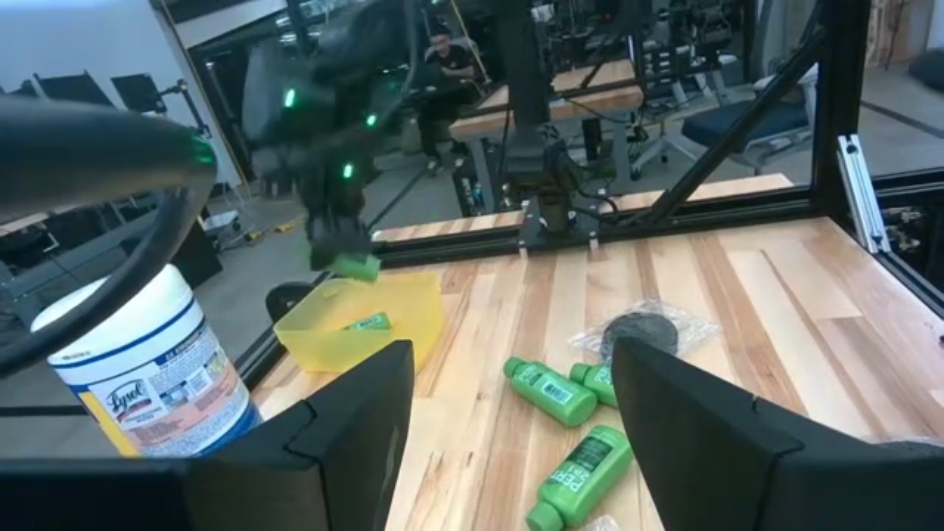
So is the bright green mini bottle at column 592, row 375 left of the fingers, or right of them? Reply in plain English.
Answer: To reach the bright green mini bottle at column 592, row 375, the hand has to go right.
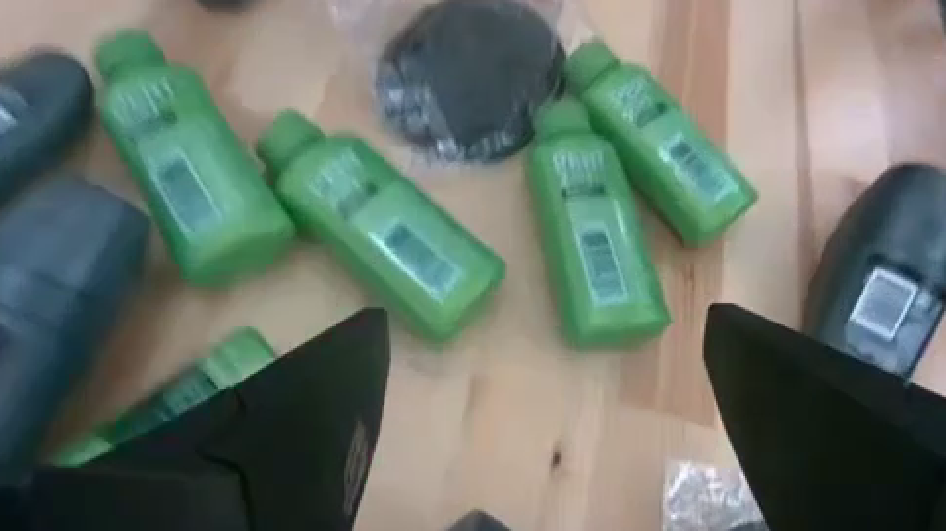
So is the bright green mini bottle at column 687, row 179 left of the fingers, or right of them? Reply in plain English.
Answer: To reach the bright green mini bottle at column 687, row 179, the hand has to go right.
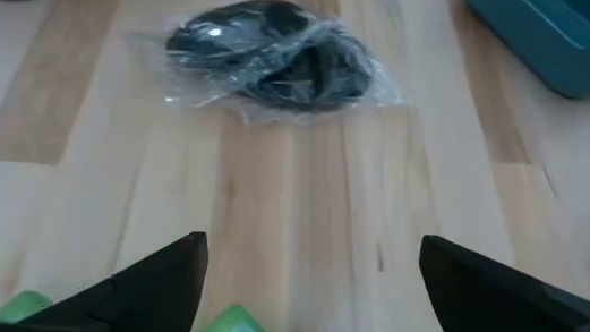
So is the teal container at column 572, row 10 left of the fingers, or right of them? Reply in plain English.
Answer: To reach the teal container at column 572, row 10, the hand has to go right.
